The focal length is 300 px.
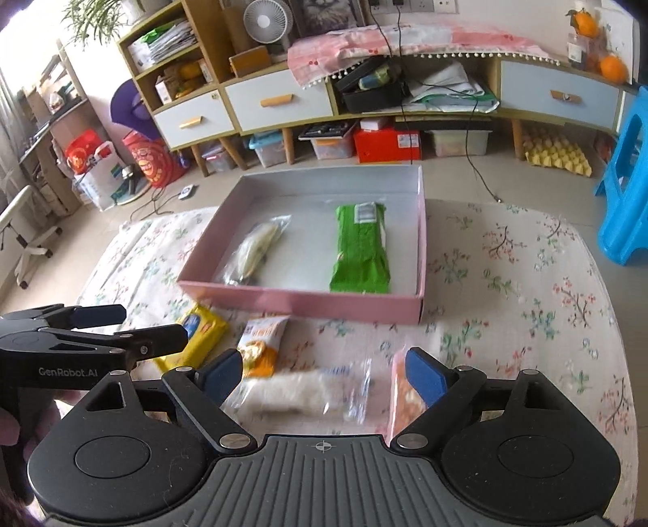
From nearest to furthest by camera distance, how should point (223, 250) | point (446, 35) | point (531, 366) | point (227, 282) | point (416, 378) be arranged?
point (416, 378)
point (531, 366)
point (227, 282)
point (223, 250)
point (446, 35)

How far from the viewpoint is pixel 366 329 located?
27.3 cm

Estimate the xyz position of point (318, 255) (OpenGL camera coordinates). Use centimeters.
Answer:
(-0.8, 2.8, -34.5)

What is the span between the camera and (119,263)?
442 millimetres

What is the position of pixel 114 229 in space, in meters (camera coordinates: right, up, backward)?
(-1.097, 0.262, -1.290)

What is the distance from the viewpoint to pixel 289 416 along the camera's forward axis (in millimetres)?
235

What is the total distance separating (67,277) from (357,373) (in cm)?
169.6

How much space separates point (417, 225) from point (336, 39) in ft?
2.62

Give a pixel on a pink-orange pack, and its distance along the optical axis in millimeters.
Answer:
(403,397), 188 millimeters

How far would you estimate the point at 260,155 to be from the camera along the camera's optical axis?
1.13 meters

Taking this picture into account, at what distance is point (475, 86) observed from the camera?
0.72m

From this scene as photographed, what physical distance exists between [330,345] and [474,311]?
138 millimetres

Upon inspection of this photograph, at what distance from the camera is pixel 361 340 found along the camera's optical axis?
0.27 m

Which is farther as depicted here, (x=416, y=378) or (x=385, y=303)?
(x=385, y=303)

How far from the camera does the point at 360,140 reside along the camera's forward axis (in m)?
0.96

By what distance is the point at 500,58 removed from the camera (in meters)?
0.58

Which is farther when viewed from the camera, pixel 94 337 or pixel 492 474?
pixel 94 337

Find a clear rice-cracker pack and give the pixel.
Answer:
[300,391]

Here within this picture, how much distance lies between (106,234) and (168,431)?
5.566ft
